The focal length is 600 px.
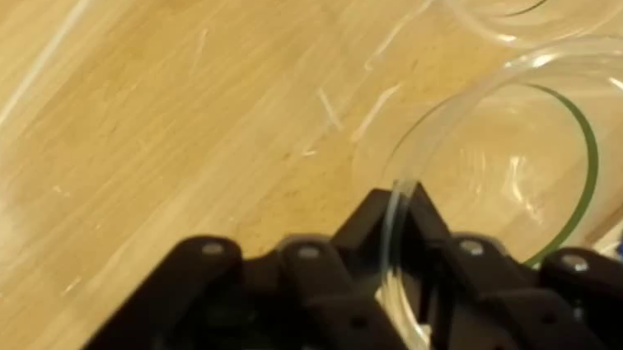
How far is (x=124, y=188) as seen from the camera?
1.211 ft

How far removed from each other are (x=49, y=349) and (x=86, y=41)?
203mm

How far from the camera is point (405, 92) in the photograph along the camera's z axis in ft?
1.218

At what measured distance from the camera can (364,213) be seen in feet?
0.488

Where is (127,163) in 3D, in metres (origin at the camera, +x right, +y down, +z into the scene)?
(-0.112, -0.007, 0.365)

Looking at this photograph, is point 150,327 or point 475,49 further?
point 475,49

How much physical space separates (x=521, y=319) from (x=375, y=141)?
0.285 meters

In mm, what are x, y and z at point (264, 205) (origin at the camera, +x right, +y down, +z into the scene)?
(-30, 19, 381)

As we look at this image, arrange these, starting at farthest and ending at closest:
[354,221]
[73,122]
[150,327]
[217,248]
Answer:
[73,122]
[354,221]
[217,248]
[150,327]

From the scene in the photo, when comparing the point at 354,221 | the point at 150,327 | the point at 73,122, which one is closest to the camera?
the point at 150,327

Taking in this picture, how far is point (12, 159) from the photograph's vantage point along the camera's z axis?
14.08 inches

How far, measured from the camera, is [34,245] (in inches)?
14.68

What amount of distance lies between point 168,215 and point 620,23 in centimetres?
29.9

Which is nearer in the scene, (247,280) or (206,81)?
(247,280)

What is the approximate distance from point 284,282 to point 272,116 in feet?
0.852

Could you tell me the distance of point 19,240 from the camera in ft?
1.218

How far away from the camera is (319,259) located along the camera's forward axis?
0.397 feet

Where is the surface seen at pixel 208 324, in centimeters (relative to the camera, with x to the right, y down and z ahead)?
(-1.7, 2.5, 10.0)

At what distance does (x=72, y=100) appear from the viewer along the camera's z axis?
1.155 feet

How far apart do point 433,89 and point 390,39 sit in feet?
0.134

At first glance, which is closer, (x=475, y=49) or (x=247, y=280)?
(x=247, y=280)

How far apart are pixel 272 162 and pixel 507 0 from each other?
168 millimetres

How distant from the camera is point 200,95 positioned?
1.178 feet
